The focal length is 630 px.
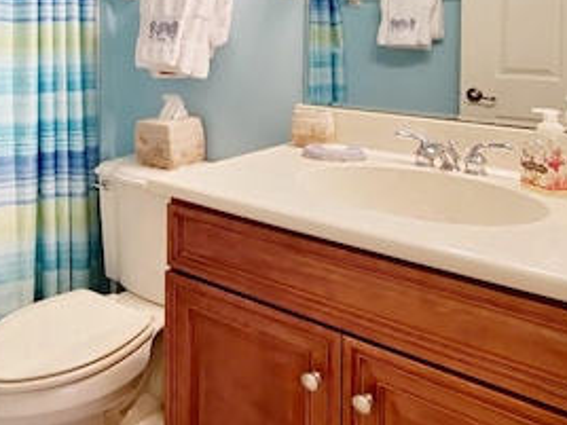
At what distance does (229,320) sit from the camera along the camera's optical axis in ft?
3.97

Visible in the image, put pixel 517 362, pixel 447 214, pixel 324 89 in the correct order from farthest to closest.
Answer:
pixel 324 89, pixel 447 214, pixel 517 362

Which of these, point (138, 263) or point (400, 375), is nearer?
point (400, 375)

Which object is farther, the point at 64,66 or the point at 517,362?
the point at 64,66

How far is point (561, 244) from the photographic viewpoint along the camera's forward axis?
0.99 metres

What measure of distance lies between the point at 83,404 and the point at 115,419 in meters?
0.44

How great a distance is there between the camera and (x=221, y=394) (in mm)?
1260

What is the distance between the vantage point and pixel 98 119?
2.10 m

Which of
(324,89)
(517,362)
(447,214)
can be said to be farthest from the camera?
(324,89)

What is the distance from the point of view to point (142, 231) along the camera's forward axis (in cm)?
181

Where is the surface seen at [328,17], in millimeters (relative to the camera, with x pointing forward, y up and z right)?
(1632, 514, 113)

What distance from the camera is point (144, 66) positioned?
1769mm

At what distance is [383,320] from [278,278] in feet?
0.63

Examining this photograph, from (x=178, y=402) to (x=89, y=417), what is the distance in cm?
44

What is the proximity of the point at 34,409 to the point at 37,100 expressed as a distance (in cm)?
91

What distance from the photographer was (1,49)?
1687 mm

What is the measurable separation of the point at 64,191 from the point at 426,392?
137 centimetres

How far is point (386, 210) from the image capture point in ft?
4.72

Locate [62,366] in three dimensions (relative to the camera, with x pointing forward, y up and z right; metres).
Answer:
(1.42, -0.34, -0.50)

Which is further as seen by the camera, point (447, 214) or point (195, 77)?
point (195, 77)

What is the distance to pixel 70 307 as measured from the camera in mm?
1660

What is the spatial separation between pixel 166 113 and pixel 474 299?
3.89 ft

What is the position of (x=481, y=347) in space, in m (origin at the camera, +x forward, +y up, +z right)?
(0.96, -0.17, 0.26)
